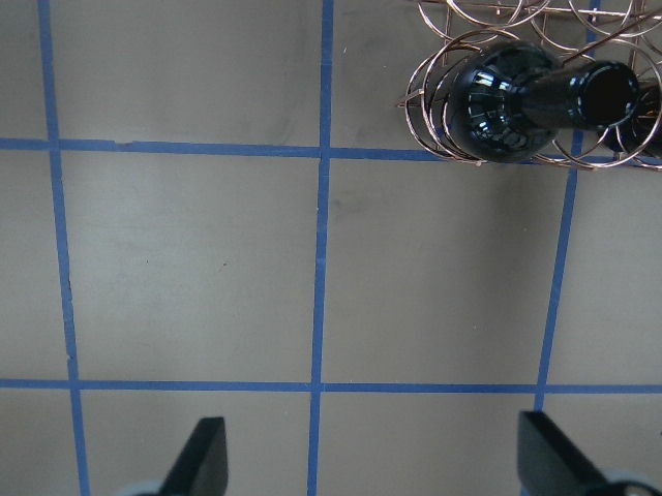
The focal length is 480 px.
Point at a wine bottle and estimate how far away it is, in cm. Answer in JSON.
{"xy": [509, 97], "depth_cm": 26.0}
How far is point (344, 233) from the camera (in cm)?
45.8
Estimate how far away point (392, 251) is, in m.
0.46
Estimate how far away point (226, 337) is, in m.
0.48
